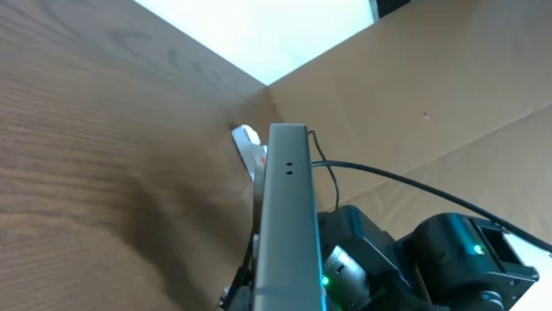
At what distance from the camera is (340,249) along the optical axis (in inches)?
10.34

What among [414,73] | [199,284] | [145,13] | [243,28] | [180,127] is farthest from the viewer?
[414,73]

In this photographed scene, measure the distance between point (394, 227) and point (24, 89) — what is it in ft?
2.93

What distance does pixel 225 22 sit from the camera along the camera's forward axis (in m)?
0.79

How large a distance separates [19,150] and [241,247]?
332 millimetres

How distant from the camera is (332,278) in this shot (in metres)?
0.27

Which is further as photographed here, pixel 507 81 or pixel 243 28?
pixel 507 81

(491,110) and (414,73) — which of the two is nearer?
(491,110)

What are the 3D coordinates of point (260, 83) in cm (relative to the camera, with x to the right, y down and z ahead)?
(-4.3, -20.6, 112.3)

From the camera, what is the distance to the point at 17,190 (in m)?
0.29

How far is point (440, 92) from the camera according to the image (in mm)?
978

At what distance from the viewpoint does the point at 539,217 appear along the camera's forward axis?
87.2 centimetres

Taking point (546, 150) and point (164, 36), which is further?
point (546, 150)

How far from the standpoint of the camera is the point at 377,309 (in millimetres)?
286

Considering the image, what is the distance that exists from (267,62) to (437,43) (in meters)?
0.44

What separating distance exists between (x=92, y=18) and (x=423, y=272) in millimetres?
476

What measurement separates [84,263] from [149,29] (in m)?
0.44

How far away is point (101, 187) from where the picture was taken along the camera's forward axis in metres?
0.37

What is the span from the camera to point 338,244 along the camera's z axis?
260 mm

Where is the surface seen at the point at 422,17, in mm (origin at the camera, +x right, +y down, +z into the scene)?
(383, -361, 1010)

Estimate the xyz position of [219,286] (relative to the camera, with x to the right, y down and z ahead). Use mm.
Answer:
(-68, 160, 471)

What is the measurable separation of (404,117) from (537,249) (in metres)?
0.74

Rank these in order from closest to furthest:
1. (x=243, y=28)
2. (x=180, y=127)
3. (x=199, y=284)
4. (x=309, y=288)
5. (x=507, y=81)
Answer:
(x=309, y=288) → (x=199, y=284) → (x=180, y=127) → (x=243, y=28) → (x=507, y=81)
